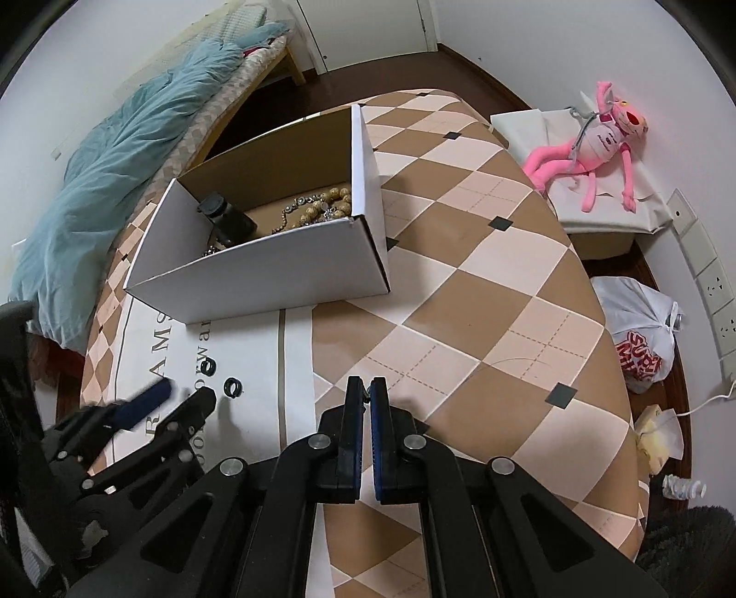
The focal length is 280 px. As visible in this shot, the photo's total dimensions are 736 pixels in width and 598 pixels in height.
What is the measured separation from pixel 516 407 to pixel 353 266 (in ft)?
0.37

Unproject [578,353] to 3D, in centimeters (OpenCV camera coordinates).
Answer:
(11.9, 2.2, 12.5)

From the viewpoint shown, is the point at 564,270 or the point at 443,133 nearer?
the point at 564,270

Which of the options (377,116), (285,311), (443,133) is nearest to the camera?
(285,311)

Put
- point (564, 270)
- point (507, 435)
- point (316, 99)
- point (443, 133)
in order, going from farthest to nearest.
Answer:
point (316, 99)
point (443, 133)
point (564, 270)
point (507, 435)

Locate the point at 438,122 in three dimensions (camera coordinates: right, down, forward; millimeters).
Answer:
(75, -198, 239)

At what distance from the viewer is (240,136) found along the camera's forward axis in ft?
4.36

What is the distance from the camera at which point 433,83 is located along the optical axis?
1.12 m

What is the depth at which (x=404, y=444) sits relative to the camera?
79 mm

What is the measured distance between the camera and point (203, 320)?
0.657 feet

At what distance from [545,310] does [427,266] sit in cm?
7.9

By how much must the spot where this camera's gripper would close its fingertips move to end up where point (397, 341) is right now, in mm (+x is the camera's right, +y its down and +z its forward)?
(17, -20, 31)

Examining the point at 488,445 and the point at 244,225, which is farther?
the point at 244,225

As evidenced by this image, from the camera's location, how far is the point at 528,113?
1.753ft

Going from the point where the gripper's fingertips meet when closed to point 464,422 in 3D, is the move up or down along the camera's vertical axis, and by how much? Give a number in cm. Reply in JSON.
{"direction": "down", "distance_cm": 2.0}

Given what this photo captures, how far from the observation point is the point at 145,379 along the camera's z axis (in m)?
0.20

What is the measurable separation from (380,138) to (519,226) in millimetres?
167

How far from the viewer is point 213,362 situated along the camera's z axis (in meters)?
0.18

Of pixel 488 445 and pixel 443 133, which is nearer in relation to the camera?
pixel 488 445

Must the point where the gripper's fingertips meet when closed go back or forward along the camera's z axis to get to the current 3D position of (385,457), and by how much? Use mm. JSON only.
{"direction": "back", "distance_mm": 54}

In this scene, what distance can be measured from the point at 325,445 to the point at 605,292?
2.043 ft

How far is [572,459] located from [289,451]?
5.41 inches

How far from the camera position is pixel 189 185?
205 millimetres

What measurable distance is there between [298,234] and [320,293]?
0.181 ft

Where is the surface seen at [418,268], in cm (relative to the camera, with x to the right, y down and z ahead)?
(3.3, -2.8, 17.5)

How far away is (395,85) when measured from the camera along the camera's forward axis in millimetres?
1178

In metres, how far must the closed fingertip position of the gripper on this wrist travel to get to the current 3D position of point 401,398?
0.03
